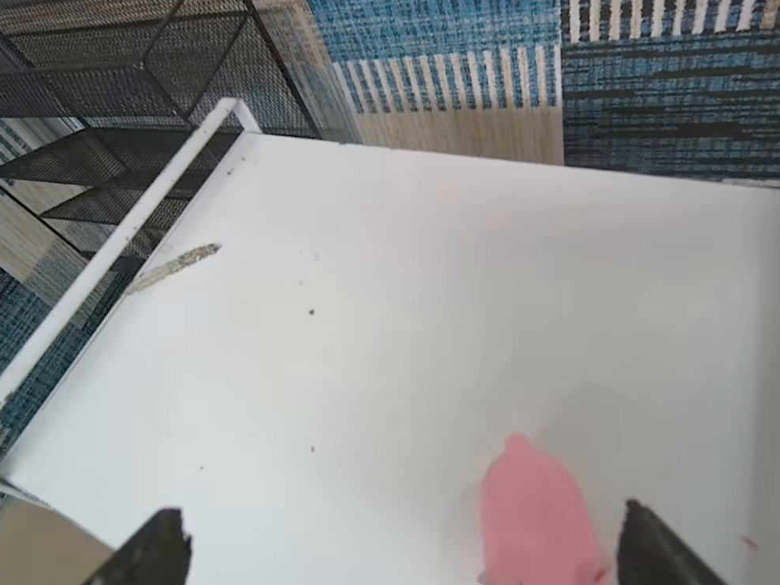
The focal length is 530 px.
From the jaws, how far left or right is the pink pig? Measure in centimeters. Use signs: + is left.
-3.6
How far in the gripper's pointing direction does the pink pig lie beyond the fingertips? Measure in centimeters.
2.0
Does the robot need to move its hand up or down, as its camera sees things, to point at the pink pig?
down
